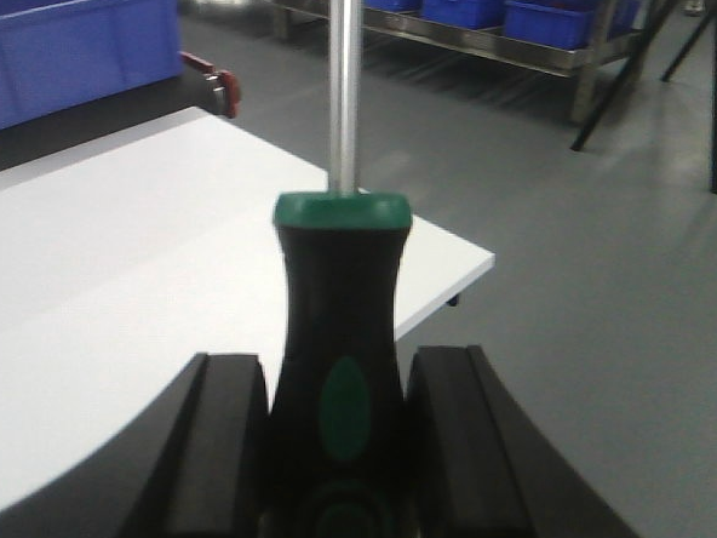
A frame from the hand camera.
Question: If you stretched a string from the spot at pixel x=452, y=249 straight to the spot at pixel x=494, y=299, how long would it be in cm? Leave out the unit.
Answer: 107

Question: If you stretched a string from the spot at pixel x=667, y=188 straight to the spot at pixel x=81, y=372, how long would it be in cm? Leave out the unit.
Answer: 227

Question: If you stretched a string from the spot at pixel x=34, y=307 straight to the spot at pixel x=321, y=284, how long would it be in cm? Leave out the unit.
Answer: 69

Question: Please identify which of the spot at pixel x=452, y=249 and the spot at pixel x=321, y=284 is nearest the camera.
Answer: spot at pixel x=321, y=284

